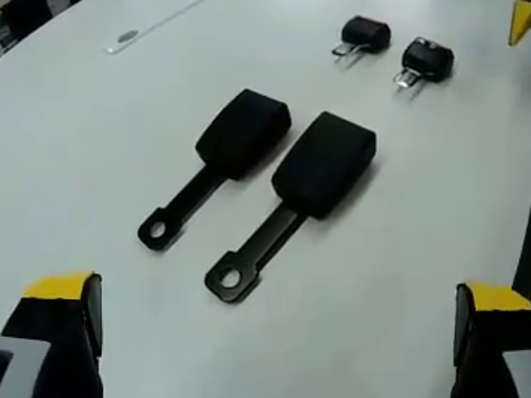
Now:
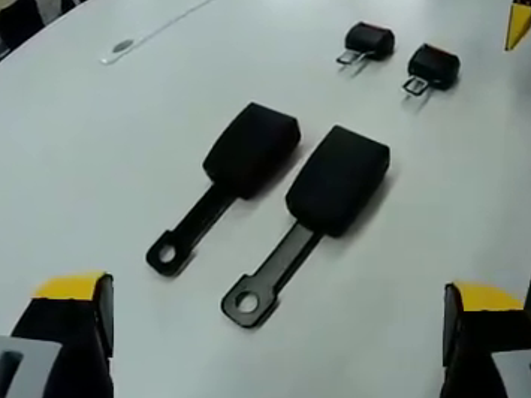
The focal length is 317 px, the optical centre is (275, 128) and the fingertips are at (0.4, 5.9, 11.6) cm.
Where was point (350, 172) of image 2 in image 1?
[336, 157]
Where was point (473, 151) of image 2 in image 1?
[464, 142]
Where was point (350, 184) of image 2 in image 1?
[336, 169]
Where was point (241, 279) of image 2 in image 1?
[225, 255]
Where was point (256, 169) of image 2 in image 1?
[247, 152]
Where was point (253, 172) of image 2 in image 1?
[244, 155]
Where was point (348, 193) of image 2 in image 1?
[333, 177]
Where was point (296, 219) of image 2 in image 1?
[282, 200]
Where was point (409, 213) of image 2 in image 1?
[396, 200]
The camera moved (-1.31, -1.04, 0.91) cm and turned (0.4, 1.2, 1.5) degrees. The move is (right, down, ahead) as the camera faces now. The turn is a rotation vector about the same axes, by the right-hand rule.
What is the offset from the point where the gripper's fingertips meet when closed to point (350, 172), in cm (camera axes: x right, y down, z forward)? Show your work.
Match in image 1: (336, 157)
Lens distortion: too large to triangulate
Estimated depth ~ 21.5 cm
Right of the camera ~ 5.3 cm
Down from the camera ~ 3.1 cm
From the fingertips = (right, down, depth) - fingertips = (5.3, 3.1, 21.5) - (0.4, 5.9, 11.6) = (4.9, -2.8, 9.9) cm
If I closed now, would that point be between the fingertips? no
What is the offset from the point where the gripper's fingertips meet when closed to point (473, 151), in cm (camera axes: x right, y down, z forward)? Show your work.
Match in image 1: (464, 142)
Lens distortion: too large to triangulate
Estimated depth ~ 24.6 cm
Right of the camera ~ 17.9 cm
Down from the camera ~ 2.1 cm
From the fingertips = (right, down, depth) - fingertips = (17.9, 2.1, 24.6) - (0.4, 5.9, 11.6) = (17.5, -3.8, 13.0) cm
If I closed now, would that point be between the fingertips? no
